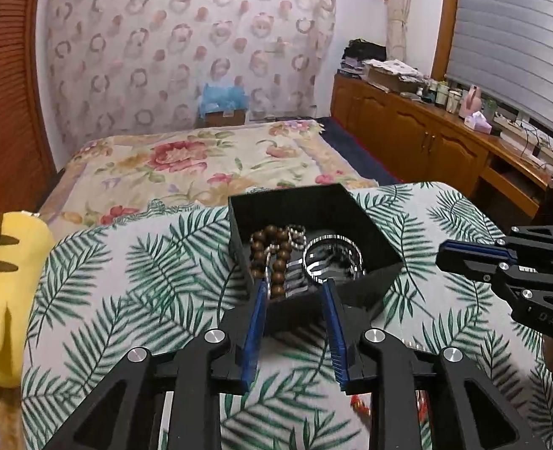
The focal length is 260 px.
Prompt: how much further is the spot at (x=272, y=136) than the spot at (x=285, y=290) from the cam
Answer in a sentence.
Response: Depth difference is 1.010 metres.

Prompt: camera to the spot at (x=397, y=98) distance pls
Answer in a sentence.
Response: It's about 1.427 metres away.

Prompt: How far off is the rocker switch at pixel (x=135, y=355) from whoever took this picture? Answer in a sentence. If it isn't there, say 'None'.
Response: None

